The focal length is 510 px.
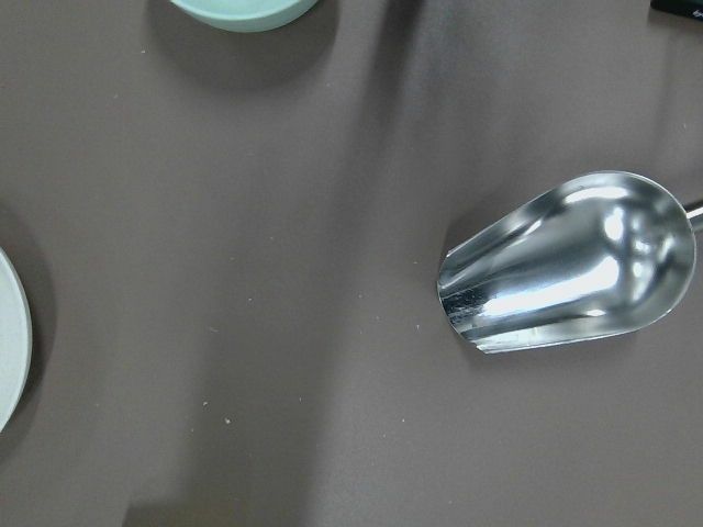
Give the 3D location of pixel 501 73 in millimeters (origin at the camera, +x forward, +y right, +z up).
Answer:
(337, 98, 125)

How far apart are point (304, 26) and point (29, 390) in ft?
1.015

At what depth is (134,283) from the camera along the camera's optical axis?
0.343 metres

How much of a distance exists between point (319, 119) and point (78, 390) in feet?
0.801

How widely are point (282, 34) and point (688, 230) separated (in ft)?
0.905

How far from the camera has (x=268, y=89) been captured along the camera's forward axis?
343 millimetres

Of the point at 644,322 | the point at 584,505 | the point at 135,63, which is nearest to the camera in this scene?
the point at 644,322

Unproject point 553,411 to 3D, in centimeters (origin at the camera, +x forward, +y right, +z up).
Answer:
(32.8, 12.9, -9.6)

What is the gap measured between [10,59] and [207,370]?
0.843 ft

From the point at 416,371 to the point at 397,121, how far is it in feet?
0.546

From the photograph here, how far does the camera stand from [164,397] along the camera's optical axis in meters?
0.339

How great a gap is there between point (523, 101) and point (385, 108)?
0.091m

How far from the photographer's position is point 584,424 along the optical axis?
326mm

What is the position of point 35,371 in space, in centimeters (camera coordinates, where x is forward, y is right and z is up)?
(34.4, -21.5, -7.5)

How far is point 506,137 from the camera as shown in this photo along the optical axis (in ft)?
1.099

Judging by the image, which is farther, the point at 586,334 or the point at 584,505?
the point at 584,505

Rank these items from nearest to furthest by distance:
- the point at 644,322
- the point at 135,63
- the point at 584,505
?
the point at 644,322
the point at 584,505
the point at 135,63

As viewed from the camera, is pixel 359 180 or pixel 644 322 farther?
pixel 359 180

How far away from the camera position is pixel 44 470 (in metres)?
0.341

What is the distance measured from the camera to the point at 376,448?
13.05 inches

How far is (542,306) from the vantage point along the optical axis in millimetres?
307

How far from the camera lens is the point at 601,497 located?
32.4 centimetres

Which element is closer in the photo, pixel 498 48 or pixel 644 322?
pixel 644 322
